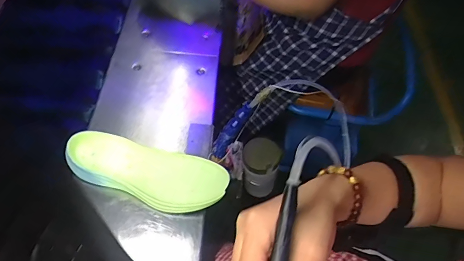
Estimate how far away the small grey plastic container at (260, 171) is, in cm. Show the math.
Opposite edges: (266, 137), (250, 195)
Physical size ≈ 12.5 cm
Size in pixels = √((266 − 250)² + (195 − 137)²) = 60 px
Focal length ≈ 350 px
Depth = focal length × physical size / size in pixels = 350 × 12.5 / 60 = 72.9 cm
